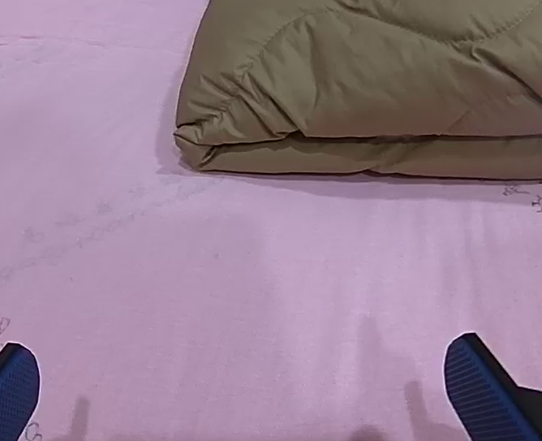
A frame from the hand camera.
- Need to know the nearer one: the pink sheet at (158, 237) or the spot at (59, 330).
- The spot at (59, 330), I think.
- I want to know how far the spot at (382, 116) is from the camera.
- Its depth is about 19.7 cm.
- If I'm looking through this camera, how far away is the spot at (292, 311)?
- Looks like 17.6 cm.
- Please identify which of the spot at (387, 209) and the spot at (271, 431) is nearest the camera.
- The spot at (271, 431) is nearer.
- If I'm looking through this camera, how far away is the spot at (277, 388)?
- 15.3 cm.
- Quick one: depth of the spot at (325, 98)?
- 20.2 cm.
